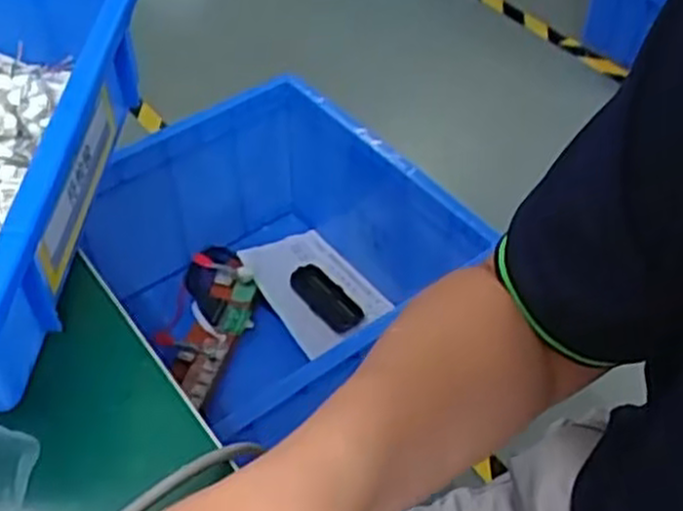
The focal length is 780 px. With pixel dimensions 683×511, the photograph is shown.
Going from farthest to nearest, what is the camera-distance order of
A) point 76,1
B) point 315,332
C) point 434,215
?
point 315,332 > point 434,215 > point 76,1

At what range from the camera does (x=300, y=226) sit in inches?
46.68

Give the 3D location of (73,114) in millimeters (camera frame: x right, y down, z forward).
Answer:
(-128, -67, 371)

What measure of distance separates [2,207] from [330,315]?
2.153 feet

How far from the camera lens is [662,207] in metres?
0.314

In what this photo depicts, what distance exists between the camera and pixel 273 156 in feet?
3.644

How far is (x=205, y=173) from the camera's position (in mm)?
1043

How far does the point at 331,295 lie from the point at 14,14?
621 mm

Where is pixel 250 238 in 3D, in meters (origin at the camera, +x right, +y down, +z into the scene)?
(-0.136, -0.025, 1.155)

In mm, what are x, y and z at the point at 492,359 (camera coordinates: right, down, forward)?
(74, 51, 383)

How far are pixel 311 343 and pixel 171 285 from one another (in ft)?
0.736

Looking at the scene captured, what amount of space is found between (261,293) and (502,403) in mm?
685

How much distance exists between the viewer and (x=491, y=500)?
20.02 inches

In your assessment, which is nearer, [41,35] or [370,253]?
[41,35]

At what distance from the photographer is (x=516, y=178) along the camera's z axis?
200.6 centimetres

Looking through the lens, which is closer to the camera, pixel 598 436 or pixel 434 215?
pixel 598 436

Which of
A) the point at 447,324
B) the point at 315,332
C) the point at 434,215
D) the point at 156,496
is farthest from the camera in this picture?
the point at 315,332

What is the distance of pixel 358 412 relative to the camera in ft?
0.964

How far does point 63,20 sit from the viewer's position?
0.494 m

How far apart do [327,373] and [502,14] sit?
1.595m

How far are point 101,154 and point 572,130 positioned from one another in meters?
1.807

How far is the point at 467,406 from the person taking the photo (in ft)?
1.159

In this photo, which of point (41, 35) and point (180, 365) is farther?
point (180, 365)
